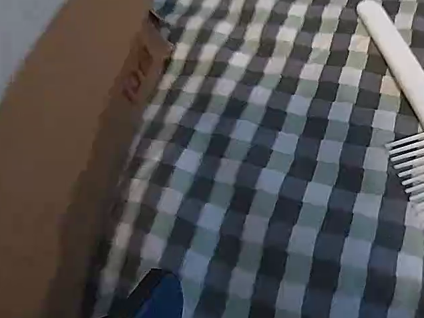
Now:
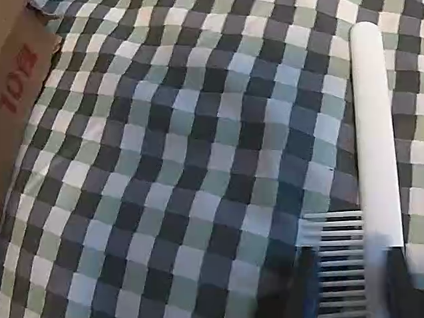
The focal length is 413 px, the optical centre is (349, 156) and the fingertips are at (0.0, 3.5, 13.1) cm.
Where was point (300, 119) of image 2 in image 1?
[405, 124]
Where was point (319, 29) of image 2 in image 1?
[416, 45]
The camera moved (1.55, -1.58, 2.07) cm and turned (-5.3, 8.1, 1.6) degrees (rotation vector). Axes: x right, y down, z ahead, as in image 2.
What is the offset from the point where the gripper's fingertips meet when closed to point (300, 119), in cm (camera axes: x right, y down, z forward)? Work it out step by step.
Same point in image 1: (405, 124)
Lens distortion: small
Corrected for the turn = (405, 124) rotated by (5.3, -8.1, -1.6) degrees = (345, 85)
Disparity in x = 345 - 300 = 45 px
Pixels from centre = 345 - 349 = -4 px
Depth = (focal length * move right - pixels from centre * move ahead) / disparity = (413 * 1.55 - (-4) * 2.07) / 45 = (640.15 - (-8.28)) / 45 = 648.43 / 45 = 14.4 cm
Right of the camera = (x - centre x) * depth / focal length = (300 - 349) * 14.4 / 413 = -1.7 cm
Down from the camera = (y - centre y) * depth / focal length = (119 - 156) * 14.4 / 413 = -1.3 cm
From the fingertips = (right, down, depth) - fingertips = (-1.7, -1.3, 14.4) - (0.0, 3.5, 13.1) = (-1.7, -4.8, 1.3) cm
Between the fingers? no
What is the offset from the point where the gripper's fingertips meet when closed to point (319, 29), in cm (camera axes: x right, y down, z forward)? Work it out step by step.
Same point in image 1: (416, 45)
Lens distortion: too large to triangulate
Estimated depth ~ 16.2 cm
Right of the camera ~ -1.2 cm
Down from the camera ~ -5.2 cm
From the fingertips = (right, down, depth) - fingertips = (-1.2, -5.2, 16.2) - (0.0, 3.5, 13.1) = (-1.2, -8.7, 3.1) cm
Between the fingers? no
